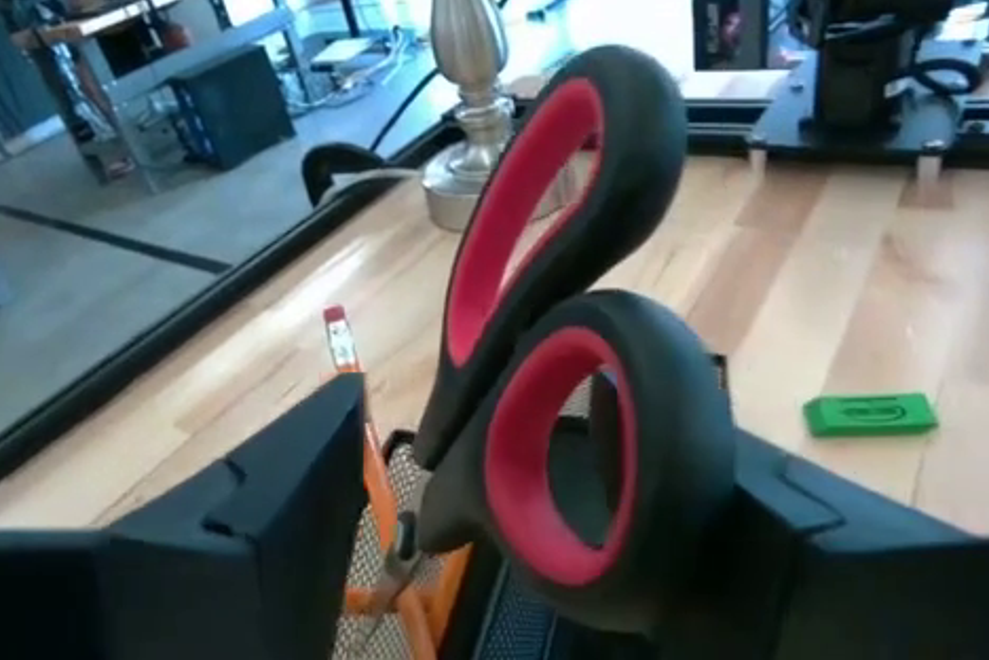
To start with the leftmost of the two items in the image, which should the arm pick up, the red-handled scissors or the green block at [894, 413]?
The red-handled scissors.
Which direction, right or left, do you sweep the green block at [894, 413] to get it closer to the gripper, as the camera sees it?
Left.
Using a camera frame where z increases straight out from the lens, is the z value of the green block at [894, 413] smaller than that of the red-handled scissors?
No.
